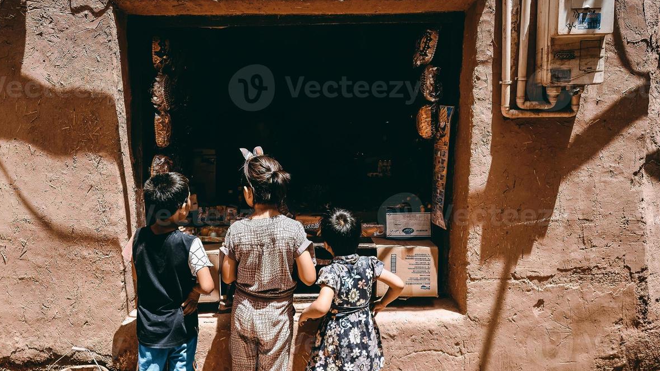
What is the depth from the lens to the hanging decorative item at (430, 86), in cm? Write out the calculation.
Edge pixels: (430, 64), (431, 102)
True size across the view ~ 26.6 cm
Size in pixels = sqrt((431 - 430)**2 + (102 - 64)**2) = 38 px
Focal length ~ 450 px
Depth = focal length * true size / size in pixels = 450 * 26.6 / 38 = 315.0 cm
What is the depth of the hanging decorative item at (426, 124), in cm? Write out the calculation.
Edge pixels: (427, 104), (425, 139)
True size across the view ~ 25.3 cm
Size in pixels = sqrt((427 - 425)**2 + (139 - 104)**2) = 35 px
Depth = focal length * true size / size in pixels = 450 * 25.3 / 35 = 325.3 cm
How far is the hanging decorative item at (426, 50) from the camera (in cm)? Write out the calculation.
Edge pixels: (431, 28), (420, 66)
True size across the view ~ 27.0 cm
Size in pixels = sqrt((431 - 420)**2 + (66 - 28)**2) = 40 px
Depth = focal length * true size / size in pixels = 450 * 27.0 / 40 = 303.8 cm
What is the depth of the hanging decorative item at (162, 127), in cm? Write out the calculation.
Edge pixels: (161, 111), (164, 147)
True size across the view ~ 25.5 cm
Size in pixels = sqrt((164 - 161)**2 + (147 - 111)**2) = 36 px
Depth = focal length * true size / size in pixels = 450 * 25.5 / 36 = 318.8 cm
